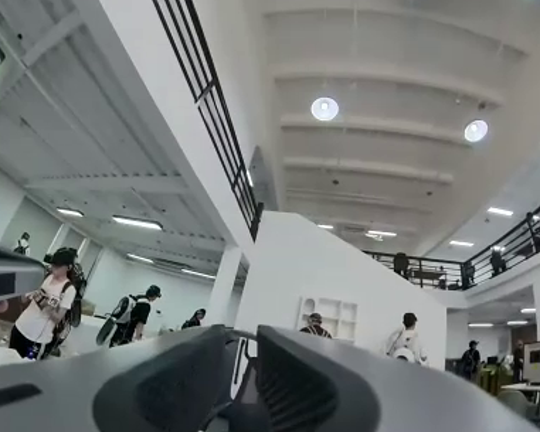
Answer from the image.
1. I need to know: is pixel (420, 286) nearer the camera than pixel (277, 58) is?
No
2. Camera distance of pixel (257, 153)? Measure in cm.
566 cm
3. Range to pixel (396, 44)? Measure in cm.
374 cm
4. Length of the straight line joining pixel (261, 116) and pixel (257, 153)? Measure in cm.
124 cm
